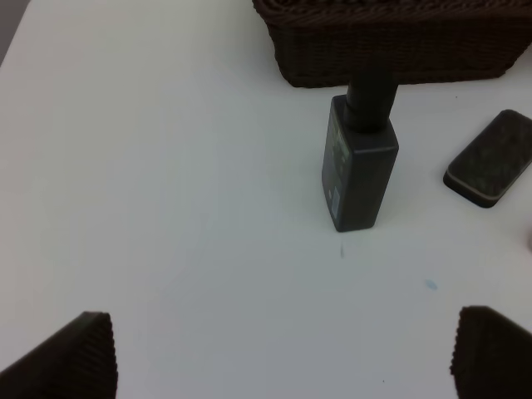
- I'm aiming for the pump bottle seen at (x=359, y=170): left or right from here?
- right
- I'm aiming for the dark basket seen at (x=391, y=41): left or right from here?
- right
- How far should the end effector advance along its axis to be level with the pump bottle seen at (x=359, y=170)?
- 22.7 centimeters
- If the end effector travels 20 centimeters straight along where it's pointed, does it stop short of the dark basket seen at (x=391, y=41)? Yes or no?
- yes
